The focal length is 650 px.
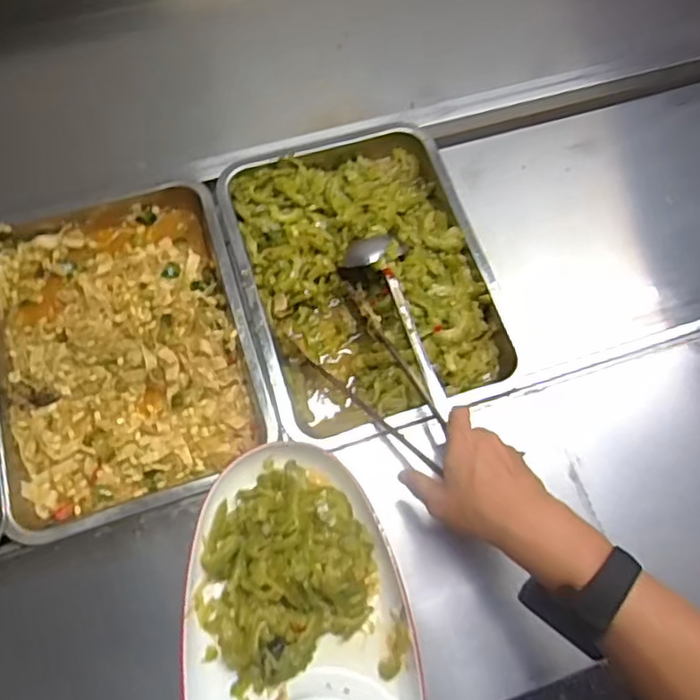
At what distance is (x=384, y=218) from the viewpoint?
731mm

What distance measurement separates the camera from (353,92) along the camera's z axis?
36.17 inches

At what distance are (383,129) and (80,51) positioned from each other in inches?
22.04

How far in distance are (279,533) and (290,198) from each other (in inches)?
14.95

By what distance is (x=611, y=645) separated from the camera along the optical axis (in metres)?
0.435

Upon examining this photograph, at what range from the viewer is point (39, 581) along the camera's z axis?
0.614 m

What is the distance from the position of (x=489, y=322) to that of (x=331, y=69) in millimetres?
478

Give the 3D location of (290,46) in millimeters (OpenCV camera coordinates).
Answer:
(-90, -459, 959)

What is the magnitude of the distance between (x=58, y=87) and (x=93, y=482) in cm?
69.4

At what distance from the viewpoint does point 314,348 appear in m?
0.722

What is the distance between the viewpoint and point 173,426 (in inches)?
26.67

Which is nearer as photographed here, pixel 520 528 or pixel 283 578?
pixel 520 528

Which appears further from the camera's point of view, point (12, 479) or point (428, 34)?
point (428, 34)

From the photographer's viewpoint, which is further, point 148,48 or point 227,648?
point 148,48

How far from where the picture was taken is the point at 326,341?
2.371ft

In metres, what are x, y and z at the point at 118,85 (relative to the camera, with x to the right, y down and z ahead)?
(-0.371, -0.428, 1.034)

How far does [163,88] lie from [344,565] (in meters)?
0.826

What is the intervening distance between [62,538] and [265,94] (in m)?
0.683

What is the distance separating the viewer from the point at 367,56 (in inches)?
35.83

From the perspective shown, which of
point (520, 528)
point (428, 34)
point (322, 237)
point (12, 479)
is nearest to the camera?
point (520, 528)

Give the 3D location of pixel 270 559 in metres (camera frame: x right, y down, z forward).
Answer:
(-0.065, 0.172, 0.556)

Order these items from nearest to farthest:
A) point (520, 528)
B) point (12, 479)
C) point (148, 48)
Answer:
point (520, 528) → point (12, 479) → point (148, 48)

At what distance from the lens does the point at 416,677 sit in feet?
1.704
